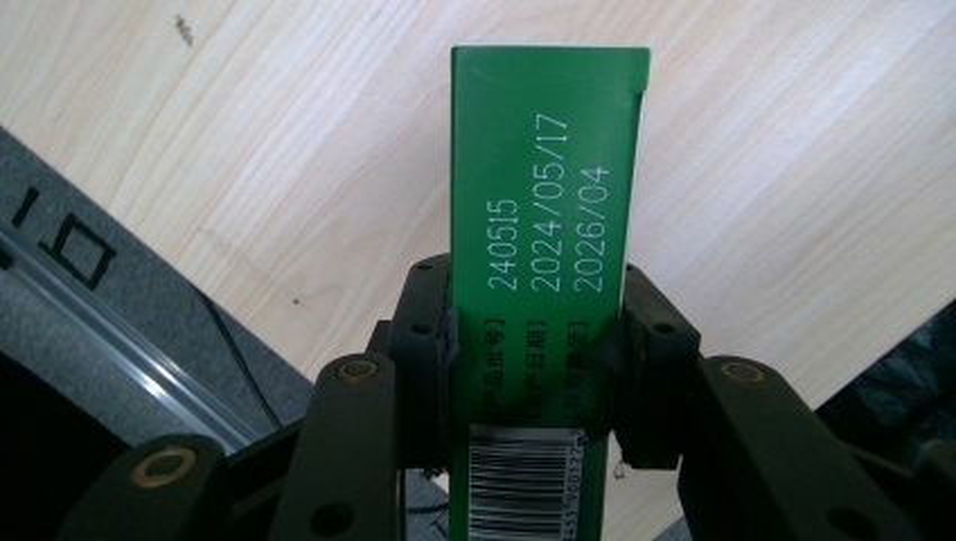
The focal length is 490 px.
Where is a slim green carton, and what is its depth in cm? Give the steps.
Location: (546, 100)
Endpoints: (452, 291), (621, 294)
Apparent span = √((621 - 452)² + (294 - 291)²) = 169 px
True span ≈ 2.9 cm
Depth = focal length × true span / apparent span = 490 × 2.9 / 169 = 8.4 cm
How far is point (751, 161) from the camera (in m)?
0.236
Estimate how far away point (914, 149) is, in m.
0.227
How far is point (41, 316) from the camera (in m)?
1.074
